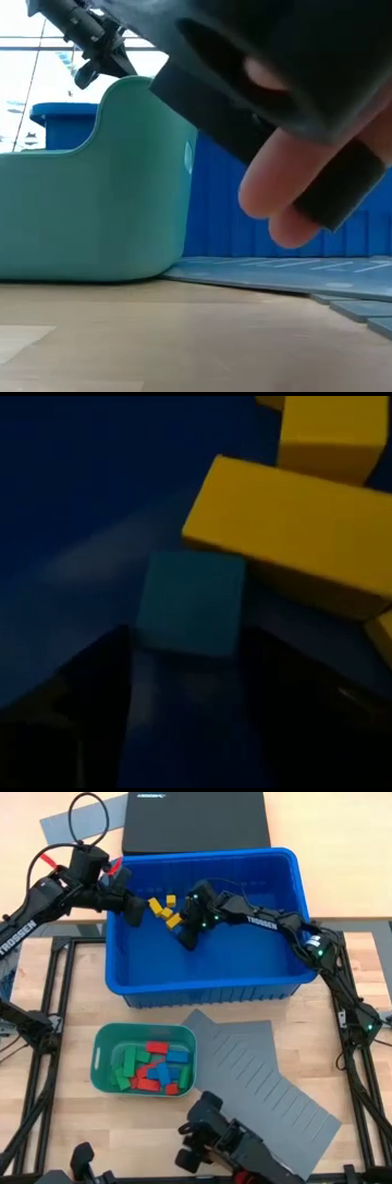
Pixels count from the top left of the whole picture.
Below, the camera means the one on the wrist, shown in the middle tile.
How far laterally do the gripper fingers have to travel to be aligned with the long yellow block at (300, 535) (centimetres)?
It's 2.8 cm right.
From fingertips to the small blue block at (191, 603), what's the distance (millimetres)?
My estimate: 12 mm.
